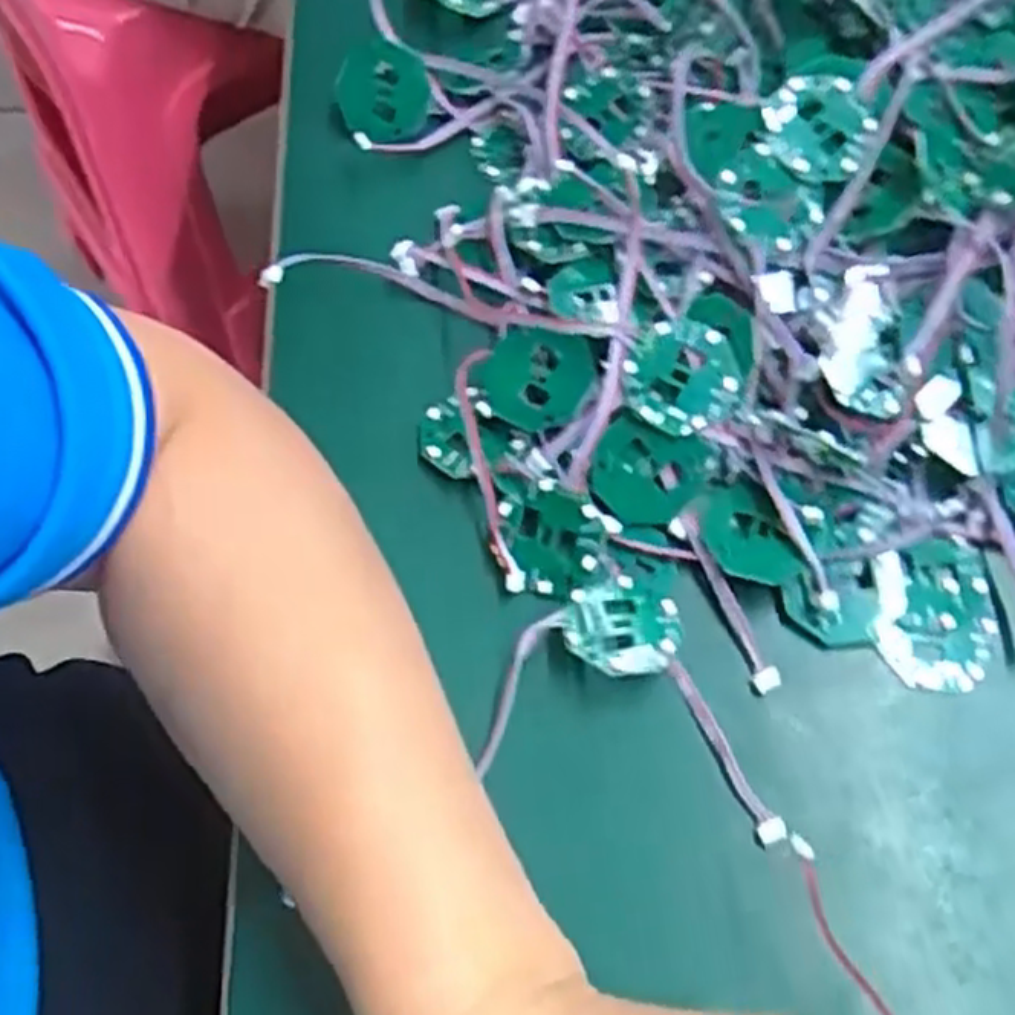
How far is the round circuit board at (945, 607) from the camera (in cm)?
31.8
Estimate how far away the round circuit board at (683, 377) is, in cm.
33.1
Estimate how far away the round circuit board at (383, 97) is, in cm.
40.0
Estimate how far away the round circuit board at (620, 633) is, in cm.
31.4
